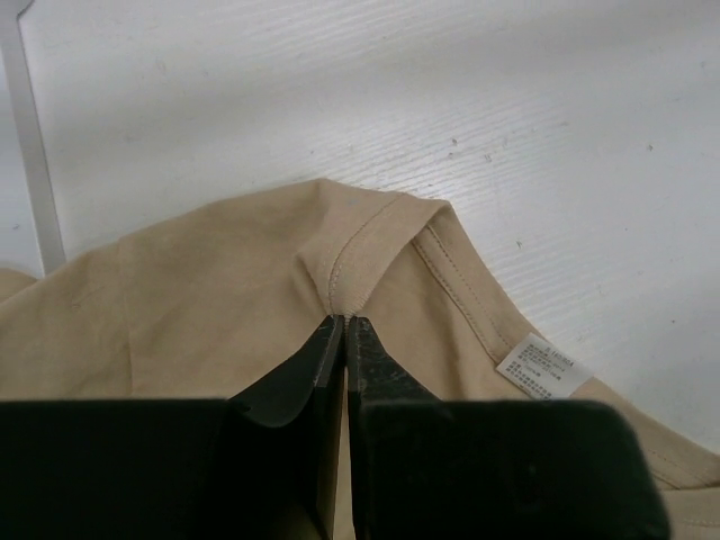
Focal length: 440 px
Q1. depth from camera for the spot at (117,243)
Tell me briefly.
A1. The spot at (117,243) sits about 19.4 centimetres away.

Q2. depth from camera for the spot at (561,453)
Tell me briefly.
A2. The spot at (561,453) sits about 3.1 centimetres away.

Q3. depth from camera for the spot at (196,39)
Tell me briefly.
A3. The spot at (196,39) sits about 21.0 centimetres away.

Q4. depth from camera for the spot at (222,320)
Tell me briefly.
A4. The spot at (222,320) sits about 19.7 centimetres away.

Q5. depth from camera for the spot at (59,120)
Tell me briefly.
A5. The spot at (59,120) sits about 20.3 centimetres away.

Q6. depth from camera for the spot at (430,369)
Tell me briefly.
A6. The spot at (430,369) sits about 20.3 centimetres away.

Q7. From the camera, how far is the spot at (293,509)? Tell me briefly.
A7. The camera is 6.4 centimetres from the spot at (293,509).

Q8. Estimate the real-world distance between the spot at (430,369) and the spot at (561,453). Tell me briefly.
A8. It comes to 17.5 centimetres.

